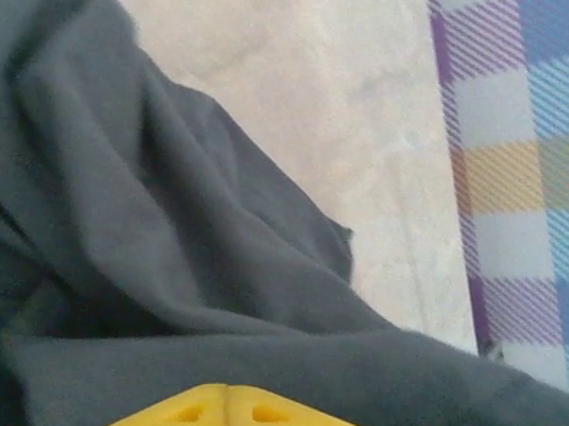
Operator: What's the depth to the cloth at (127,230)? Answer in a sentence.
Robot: The distance from the camera to the cloth at (127,230) comes out to 23.0 cm.
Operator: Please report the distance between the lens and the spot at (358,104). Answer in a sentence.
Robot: Looking through the camera, the spot at (358,104) is about 53.7 cm away.
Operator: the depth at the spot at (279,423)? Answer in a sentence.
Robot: The spot at (279,423) has a depth from the camera of 7.7 cm.
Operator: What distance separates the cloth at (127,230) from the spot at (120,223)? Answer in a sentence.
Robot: Measured point to point, the cloth at (127,230) and the spot at (120,223) are 0.4 cm apart.
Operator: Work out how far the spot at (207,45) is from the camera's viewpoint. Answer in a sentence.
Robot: The spot at (207,45) appears at a camera distance of 38.4 cm.
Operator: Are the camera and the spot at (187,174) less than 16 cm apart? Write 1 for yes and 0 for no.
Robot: 0
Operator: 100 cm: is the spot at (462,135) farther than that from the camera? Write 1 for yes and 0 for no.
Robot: 0
